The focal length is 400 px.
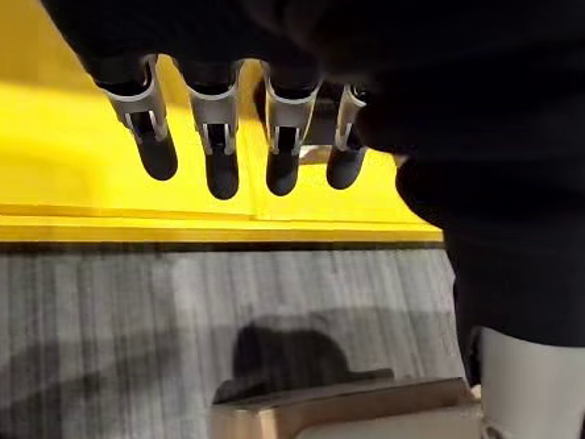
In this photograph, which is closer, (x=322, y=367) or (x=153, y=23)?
(x=153, y=23)

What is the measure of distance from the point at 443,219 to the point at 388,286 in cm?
70.2

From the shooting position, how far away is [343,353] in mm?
651

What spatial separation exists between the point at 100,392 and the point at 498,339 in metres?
0.542

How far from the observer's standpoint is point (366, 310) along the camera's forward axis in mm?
705

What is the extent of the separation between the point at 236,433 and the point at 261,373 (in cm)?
9.3

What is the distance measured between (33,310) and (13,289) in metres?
0.036

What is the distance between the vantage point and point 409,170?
8.0 centimetres

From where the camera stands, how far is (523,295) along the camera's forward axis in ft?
0.234

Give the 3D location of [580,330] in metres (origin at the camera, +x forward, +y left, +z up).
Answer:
(0.070, -0.053, -0.020)

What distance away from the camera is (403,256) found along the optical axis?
79.3cm

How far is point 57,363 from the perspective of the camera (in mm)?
491

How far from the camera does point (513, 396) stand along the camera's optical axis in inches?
3.74

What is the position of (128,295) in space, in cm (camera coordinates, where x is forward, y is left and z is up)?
(55.1, 23.2, -10.8)

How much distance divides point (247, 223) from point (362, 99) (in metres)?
0.377

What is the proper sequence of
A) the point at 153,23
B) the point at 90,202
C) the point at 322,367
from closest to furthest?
the point at 153,23
the point at 90,202
the point at 322,367

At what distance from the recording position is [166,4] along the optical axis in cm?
7.7

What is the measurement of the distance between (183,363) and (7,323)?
220 mm

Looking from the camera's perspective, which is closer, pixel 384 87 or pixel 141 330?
pixel 384 87

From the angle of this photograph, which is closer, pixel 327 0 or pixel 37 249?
pixel 327 0

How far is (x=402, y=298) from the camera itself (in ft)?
2.460

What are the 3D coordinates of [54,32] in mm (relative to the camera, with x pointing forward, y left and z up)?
(406, 236, 185)

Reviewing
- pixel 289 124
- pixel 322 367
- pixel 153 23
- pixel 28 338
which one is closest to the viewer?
pixel 153 23
